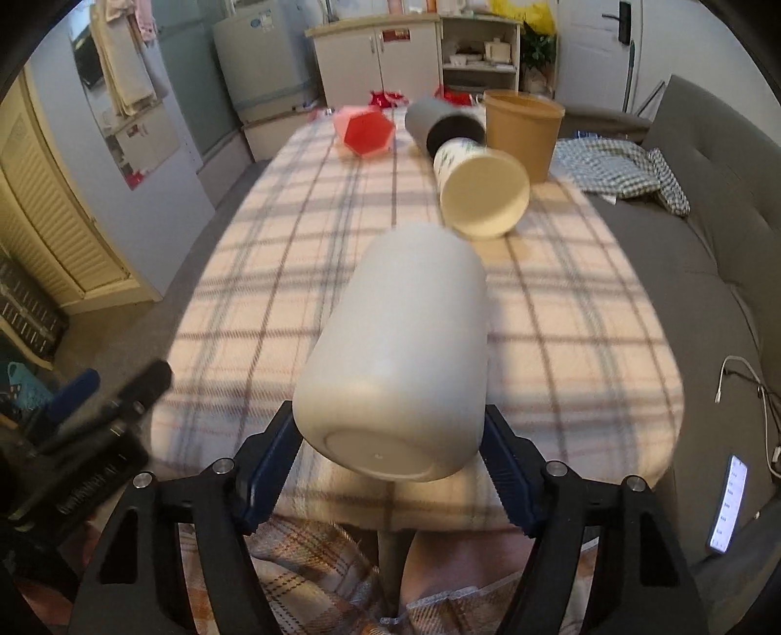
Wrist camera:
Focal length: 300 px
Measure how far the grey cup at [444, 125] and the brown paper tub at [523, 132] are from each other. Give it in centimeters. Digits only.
9.0
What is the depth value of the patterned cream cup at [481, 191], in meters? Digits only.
0.204
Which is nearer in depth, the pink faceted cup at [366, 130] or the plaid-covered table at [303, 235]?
plaid-covered table
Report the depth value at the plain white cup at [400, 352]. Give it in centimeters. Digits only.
8.7
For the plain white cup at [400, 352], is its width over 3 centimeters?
Yes.
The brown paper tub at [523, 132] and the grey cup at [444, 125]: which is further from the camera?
grey cup
